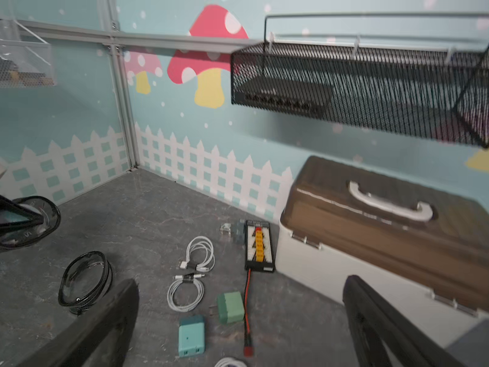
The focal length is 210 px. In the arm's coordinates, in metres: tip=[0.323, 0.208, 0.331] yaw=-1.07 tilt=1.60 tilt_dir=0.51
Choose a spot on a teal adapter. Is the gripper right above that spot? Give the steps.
Teal adapter: pixel (191, 330)
Where the gripper would land: below the picture
Error right in the picture: about -0.047 m
Error up in the picture: about 0.141 m
Picture right, in the arm's axes = (cos(yaw), sin(yaw)) = (cos(-1.07), sin(-1.07)) = (0.480, -0.877)
Picture up, in the arm's axes = (-sin(yaw), cos(yaw)) = (0.877, 0.480)
Move = error right * picture right + error up * picture up = -0.047 * (0.480, -0.877) + 0.141 * (0.877, 0.480) = (0.101, 0.109) m
Target = tip + move = (0.323, 0.208) + (0.101, 0.109) = (0.424, 0.317) m
Distance to move = sqrt(0.101^2 + 0.109^2) = 0.149 m
Lined up (within 0.02 m)? 0.149 >= 0.02, so no
